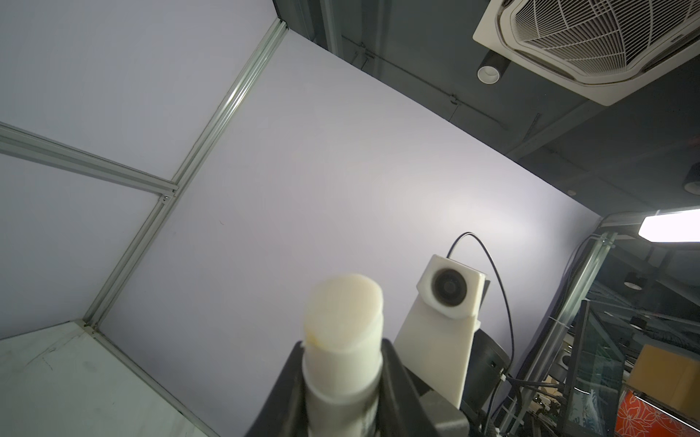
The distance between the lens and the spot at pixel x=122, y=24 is 42.9 cm.
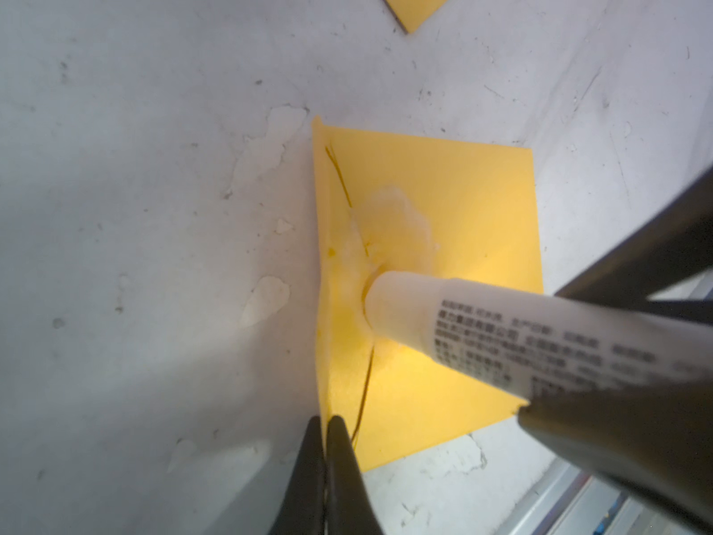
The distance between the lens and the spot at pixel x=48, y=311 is 6.8 cm.
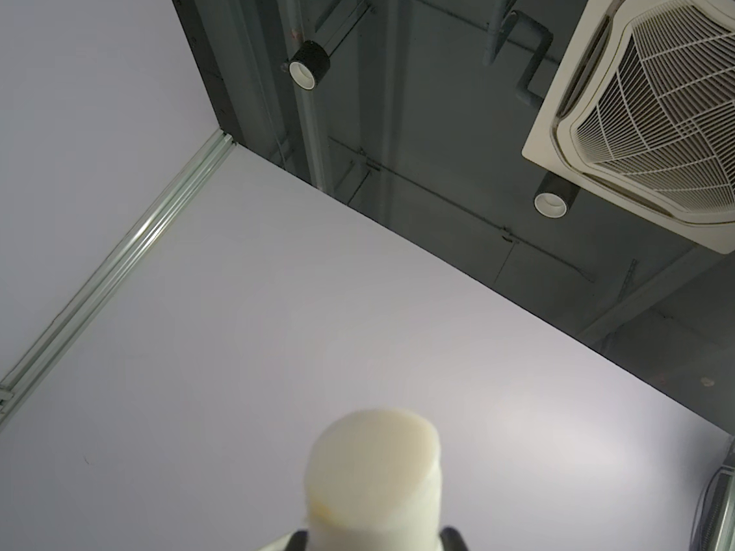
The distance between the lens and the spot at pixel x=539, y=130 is 194.1 cm.
